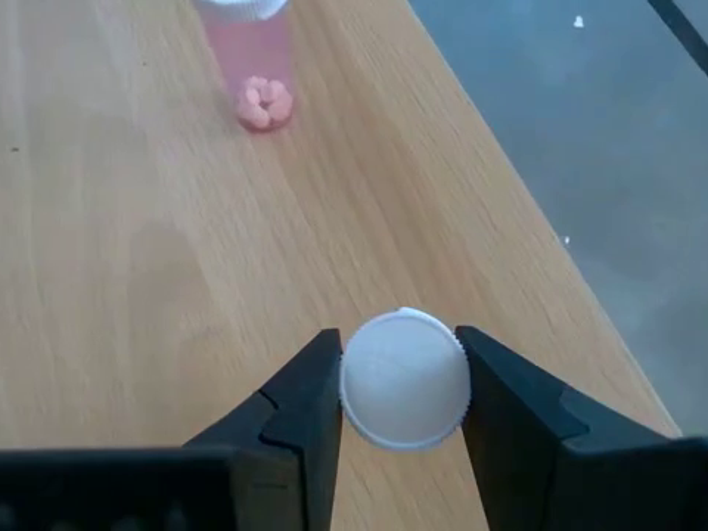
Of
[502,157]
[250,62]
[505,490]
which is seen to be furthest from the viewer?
[502,157]

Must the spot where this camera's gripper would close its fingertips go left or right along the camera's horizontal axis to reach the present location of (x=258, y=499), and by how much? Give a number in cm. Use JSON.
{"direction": "left", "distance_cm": 2.0}

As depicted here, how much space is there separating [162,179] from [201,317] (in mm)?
53

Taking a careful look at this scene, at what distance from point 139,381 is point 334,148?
103 millimetres

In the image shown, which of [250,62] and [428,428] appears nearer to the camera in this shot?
[428,428]

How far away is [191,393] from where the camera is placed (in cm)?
15.0

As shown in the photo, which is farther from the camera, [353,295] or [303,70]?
[303,70]

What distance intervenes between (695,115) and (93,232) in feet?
5.393

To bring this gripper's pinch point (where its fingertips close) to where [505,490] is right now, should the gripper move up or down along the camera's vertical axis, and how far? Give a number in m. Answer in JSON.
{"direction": "down", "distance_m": 0.017}

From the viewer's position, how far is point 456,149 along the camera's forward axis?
178 mm

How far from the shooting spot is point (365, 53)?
0.188 metres

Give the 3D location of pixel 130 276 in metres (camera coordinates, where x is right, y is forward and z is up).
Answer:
(-0.075, 0.159, -0.004)

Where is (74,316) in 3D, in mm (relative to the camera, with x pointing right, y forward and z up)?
(-91, 154, -17)

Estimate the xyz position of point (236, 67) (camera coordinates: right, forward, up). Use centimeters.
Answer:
(-3.6, 14.6, 6.1)

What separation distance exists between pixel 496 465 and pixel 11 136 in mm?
191

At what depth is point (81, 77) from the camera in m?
0.179

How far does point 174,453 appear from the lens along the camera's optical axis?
0.117ft

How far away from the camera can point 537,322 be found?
6.36 inches

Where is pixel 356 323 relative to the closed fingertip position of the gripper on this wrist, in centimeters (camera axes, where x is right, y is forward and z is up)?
(-1.0, 5.0, -0.1)

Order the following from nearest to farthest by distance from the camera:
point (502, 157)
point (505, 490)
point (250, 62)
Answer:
point (505, 490) < point (250, 62) < point (502, 157)

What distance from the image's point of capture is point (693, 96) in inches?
53.61

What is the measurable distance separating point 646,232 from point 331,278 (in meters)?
1.331

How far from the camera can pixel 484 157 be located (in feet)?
0.584

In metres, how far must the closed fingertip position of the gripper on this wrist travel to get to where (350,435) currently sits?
0.054

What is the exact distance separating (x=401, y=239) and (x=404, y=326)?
3.05 inches

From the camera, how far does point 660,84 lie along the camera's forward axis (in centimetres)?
136.9

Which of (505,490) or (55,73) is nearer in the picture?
(505,490)
